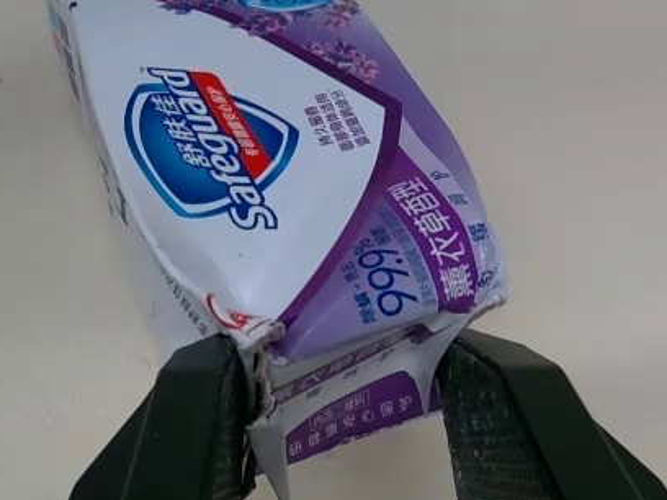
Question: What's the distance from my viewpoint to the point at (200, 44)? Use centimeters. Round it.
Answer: 13

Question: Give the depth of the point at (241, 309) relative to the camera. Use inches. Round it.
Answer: 3

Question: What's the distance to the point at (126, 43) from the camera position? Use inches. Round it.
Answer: 5

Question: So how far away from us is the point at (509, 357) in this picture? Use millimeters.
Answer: 82

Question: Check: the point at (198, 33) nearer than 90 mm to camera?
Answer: no

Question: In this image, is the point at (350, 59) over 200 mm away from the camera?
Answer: no

